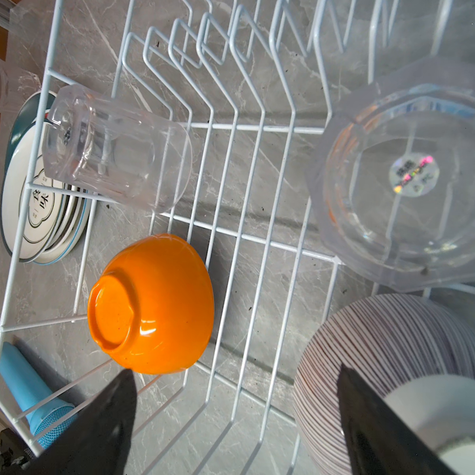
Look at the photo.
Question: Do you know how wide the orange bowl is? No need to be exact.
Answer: It measures about 101 millimeters.

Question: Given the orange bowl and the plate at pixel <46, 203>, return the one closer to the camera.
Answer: The orange bowl, I think.

